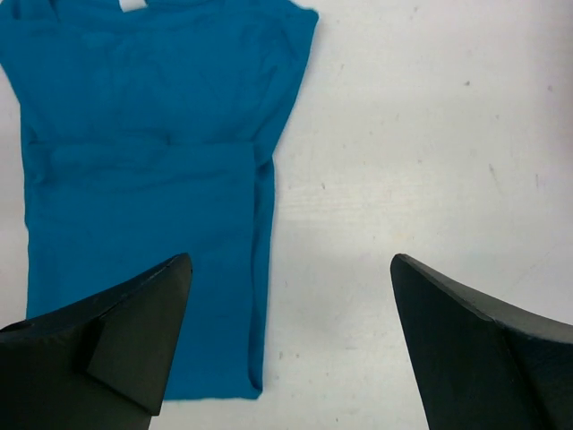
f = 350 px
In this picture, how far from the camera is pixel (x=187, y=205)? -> 308 millimeters
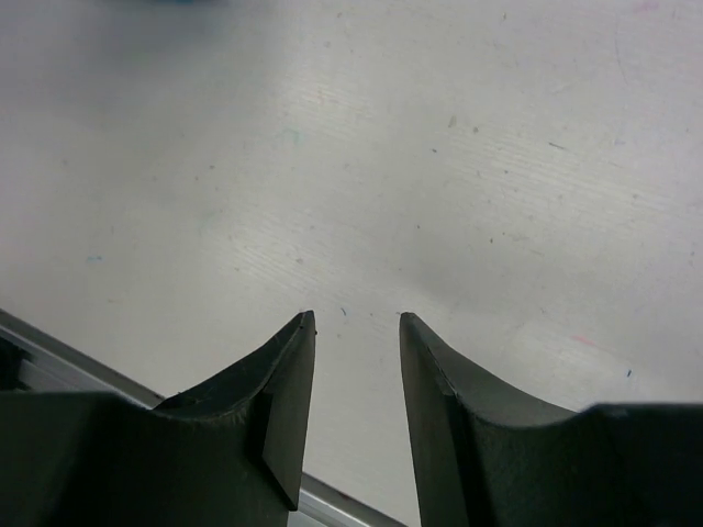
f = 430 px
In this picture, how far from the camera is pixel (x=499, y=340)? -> 273 millimeters
